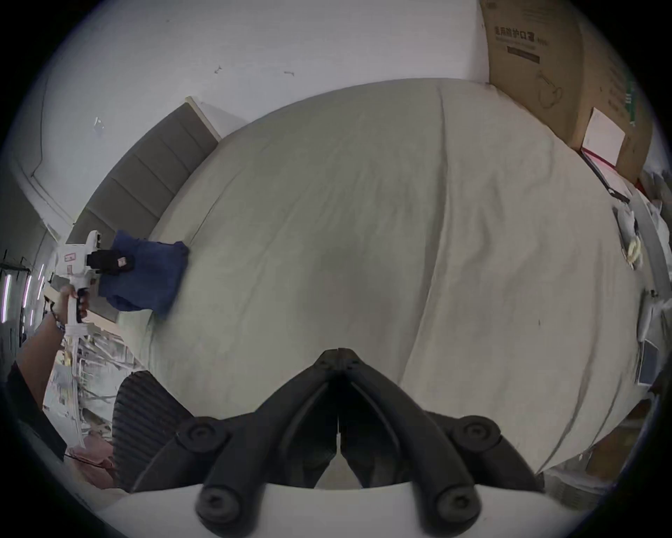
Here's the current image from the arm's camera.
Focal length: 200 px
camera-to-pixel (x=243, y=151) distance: 0.559 metres
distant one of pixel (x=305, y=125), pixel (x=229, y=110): pixel (x=229, y=110)
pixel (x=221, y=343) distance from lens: 0.229 metres
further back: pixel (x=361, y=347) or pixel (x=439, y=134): pixel (x=439, y=134)
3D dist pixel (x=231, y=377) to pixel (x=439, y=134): 0.520 metres
